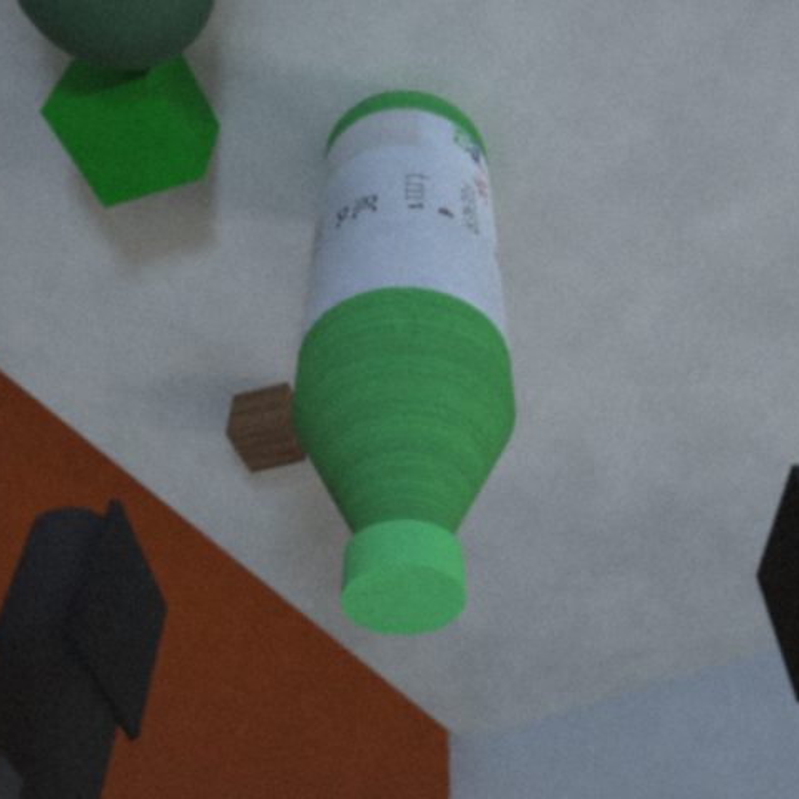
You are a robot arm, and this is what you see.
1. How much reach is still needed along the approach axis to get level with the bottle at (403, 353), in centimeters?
about 11cm
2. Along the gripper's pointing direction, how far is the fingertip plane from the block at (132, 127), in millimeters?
about 218mm
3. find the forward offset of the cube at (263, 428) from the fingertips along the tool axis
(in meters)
about 0.23m
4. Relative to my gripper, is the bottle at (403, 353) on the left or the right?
left
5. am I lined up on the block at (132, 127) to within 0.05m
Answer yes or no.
no
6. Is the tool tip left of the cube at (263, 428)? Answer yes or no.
no
